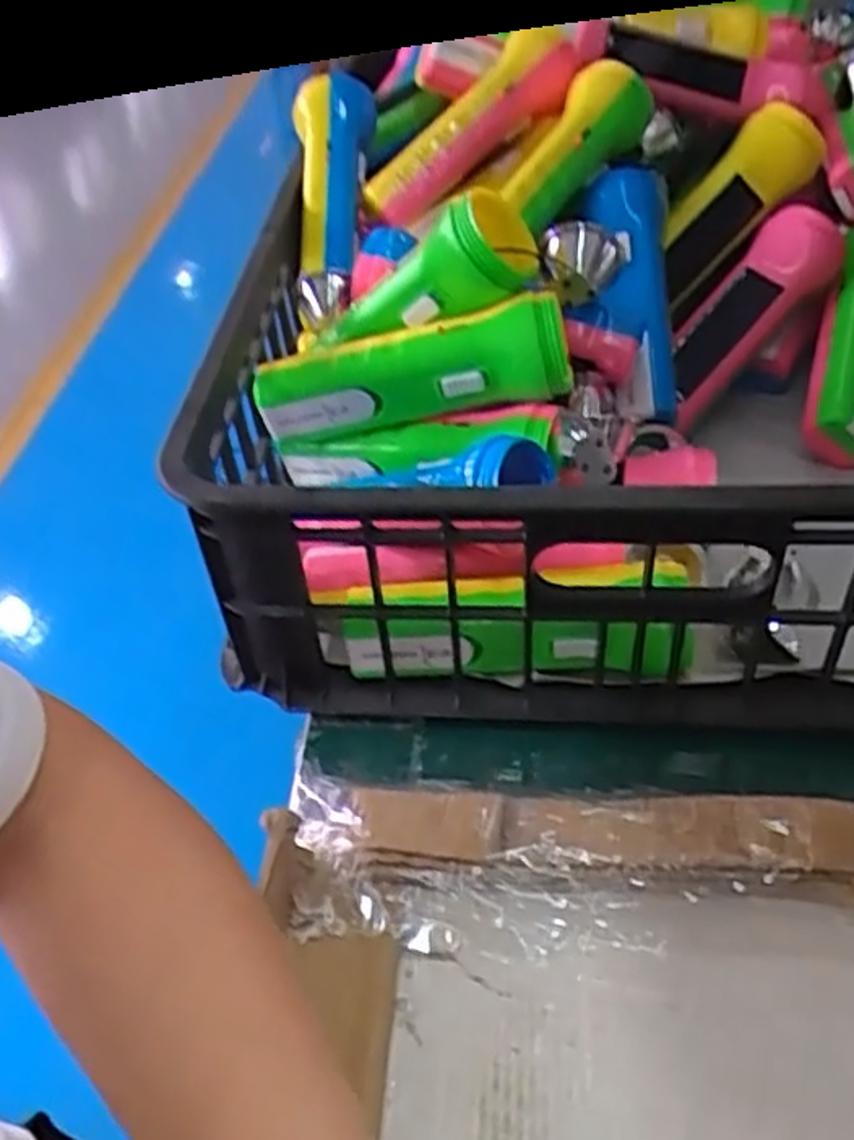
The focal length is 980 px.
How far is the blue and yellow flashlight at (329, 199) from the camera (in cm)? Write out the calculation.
Edge pixels: (333, 70), (333, 317)
Real span ≈ 14.7 cm
Span in the image = 317 - 70 = 247 px
Distance = focal length · real span / span in the image = 980 · 14.7 / 247 = 58.3 cm
